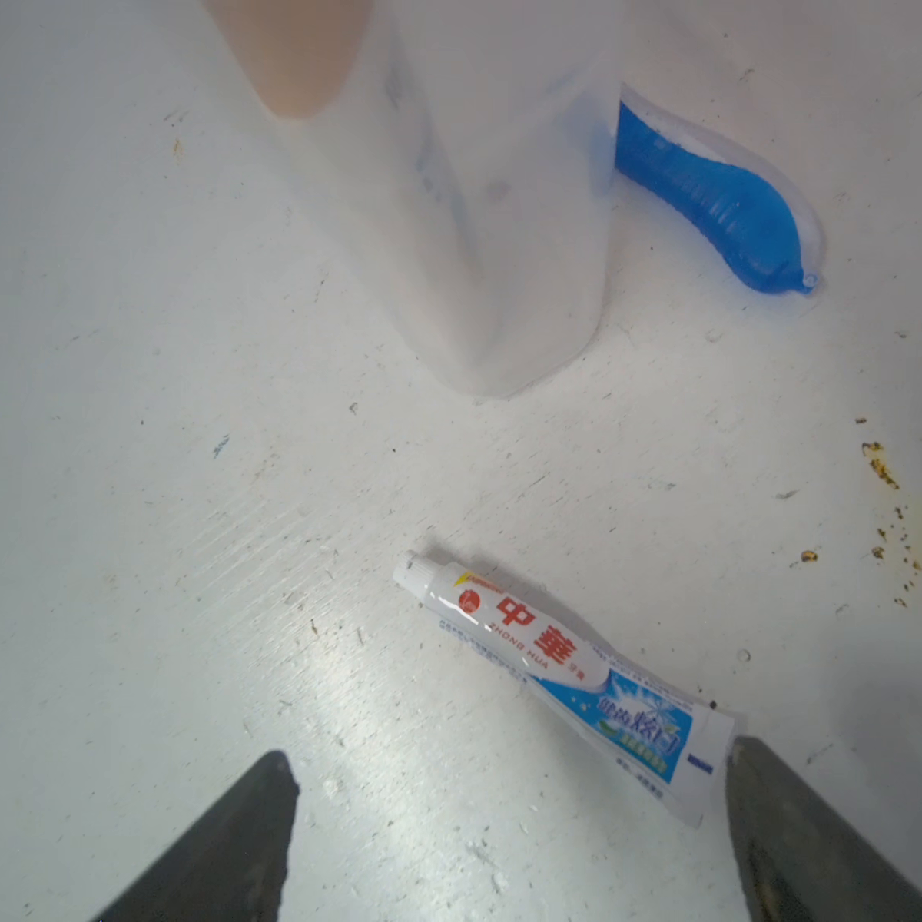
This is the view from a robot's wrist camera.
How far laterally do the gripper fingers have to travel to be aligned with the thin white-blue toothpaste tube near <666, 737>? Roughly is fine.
5 centimeters right, roughly.
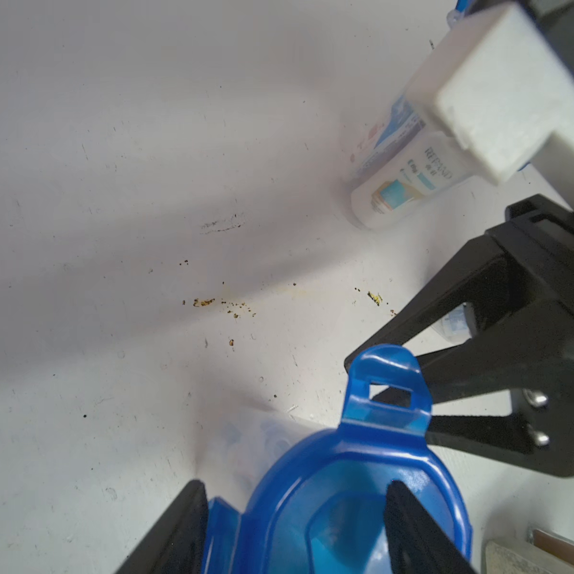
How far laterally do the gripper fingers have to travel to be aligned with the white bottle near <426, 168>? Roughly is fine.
9 centimeters right, roughly.
